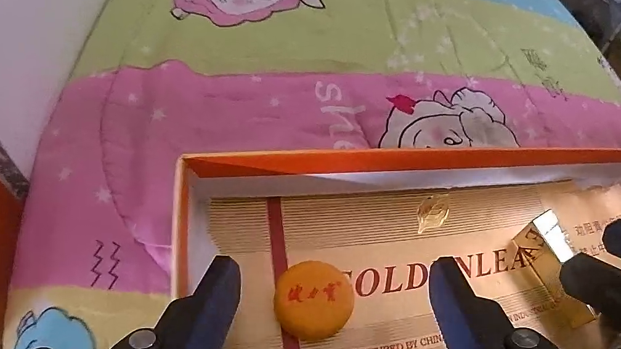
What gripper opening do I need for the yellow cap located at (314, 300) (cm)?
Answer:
3 centimetres
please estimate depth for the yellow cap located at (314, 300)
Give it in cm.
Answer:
13 centimetres
